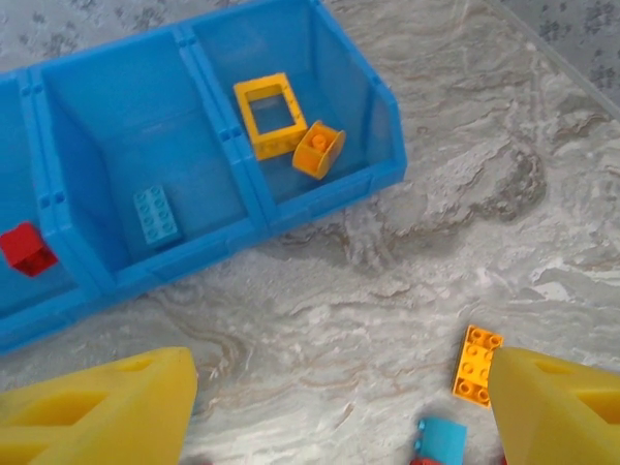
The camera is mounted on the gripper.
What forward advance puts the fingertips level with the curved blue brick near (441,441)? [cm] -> About 14.2 cm.
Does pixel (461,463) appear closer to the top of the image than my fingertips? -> Nope.
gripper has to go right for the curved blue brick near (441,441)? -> Yep.
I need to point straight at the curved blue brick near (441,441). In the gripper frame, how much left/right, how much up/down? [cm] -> 8.0 cm to the right, 22.4 cm down.
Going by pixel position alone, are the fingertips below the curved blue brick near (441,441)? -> Nope.
